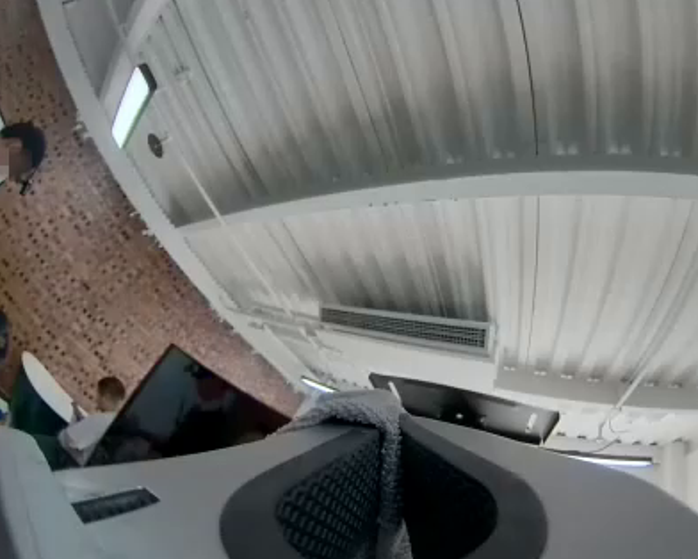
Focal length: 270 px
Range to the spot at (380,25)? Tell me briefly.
The spot at (380,25) appears at a camera distance of 96.3 centimeters.
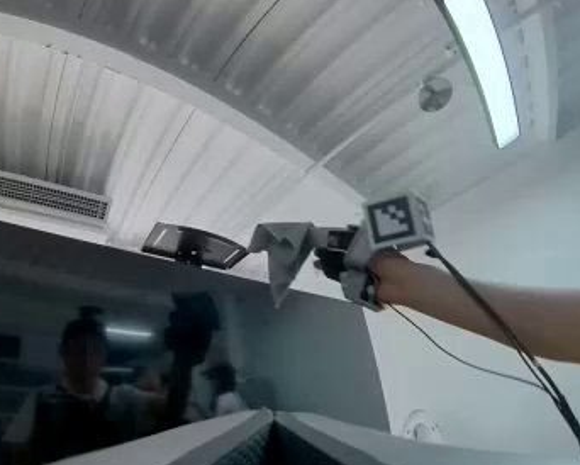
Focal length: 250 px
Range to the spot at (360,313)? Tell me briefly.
The spot at (360,313) appears at a camera distance of 105.3 centimeters.
